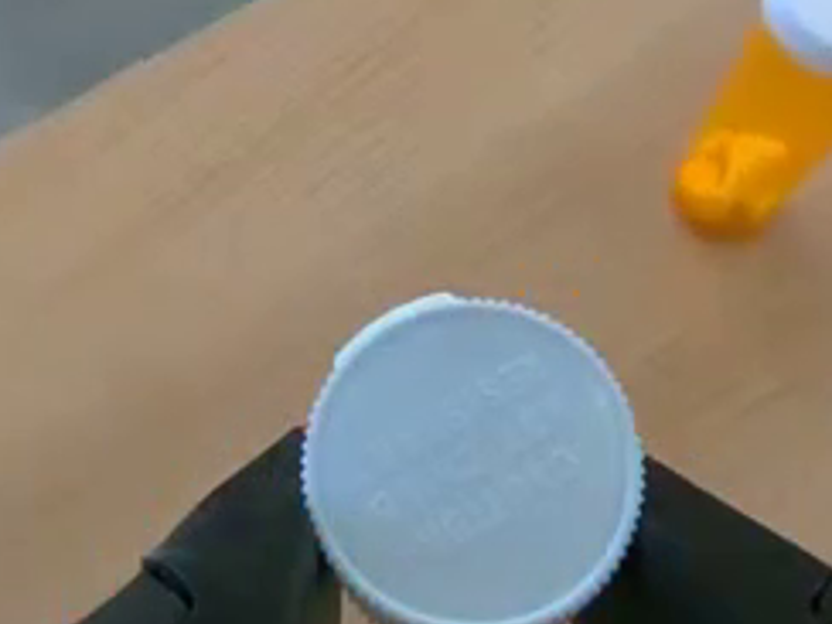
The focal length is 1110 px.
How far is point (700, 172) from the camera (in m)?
0.218
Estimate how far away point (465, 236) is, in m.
0.217
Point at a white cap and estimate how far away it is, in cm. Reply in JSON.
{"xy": [472, 451], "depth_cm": 8.5}
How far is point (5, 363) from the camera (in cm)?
19.9
